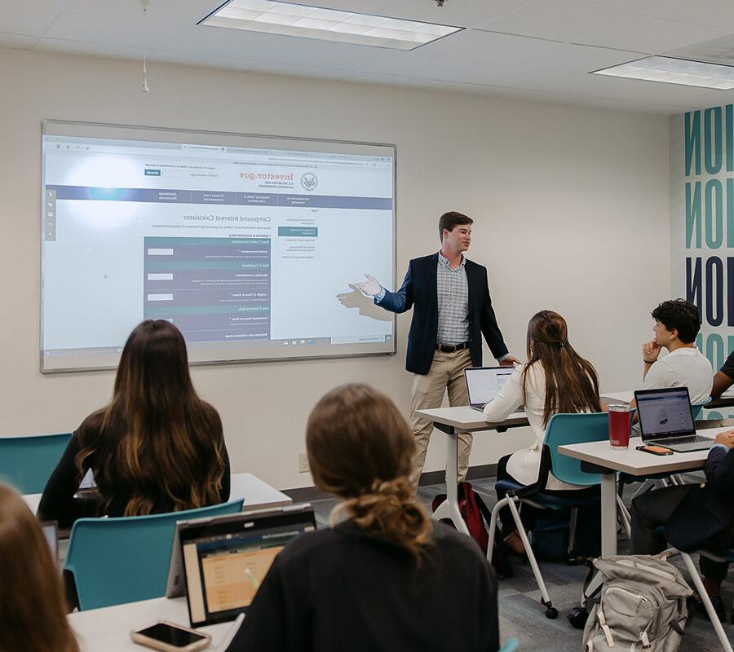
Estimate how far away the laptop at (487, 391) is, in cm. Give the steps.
Edge pixels: (465, 370), (515, 370)
Real size ≈ 27.8 cm
Size in pixels = 515 - 465 = 50 px
Focal length ≈ 840 px
Distance from the camera = focal length * real size / size in pixels = 840 * 27.8 / 50 = 467.0 cm
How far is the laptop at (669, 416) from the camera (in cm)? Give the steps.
Edge pixels: (641, 439), (711, 439)
Real size ≈ 31.5 cm
Size in pixels = 711 - 641 = 70 px
Distance from the camera = focal length * real size / size in pixels = 840 * 31.5 / 70 = 378.0 cm
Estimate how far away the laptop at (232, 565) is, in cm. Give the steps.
Edge pixels: (175, 528), (316, 528)
Real size ≈ 31.2 cm
Size in pixels = 316 - 175 = 141 px
Distance from the camera = focal length * real size / size in pixels = 840 * 31.2 / 141 = 185.9 cm
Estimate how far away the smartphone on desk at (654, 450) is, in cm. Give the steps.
Edge pixels: (636, 447), (672, 453)
Real size ≈ 15.4 cm
Size in pixels = sqrt((672 - 636)^2 + (453 - 447)^2) = 36 px
Distance from the camera = focal length * real size / size in pixels = 840 * 15.4 / 36 = 359.3 cm
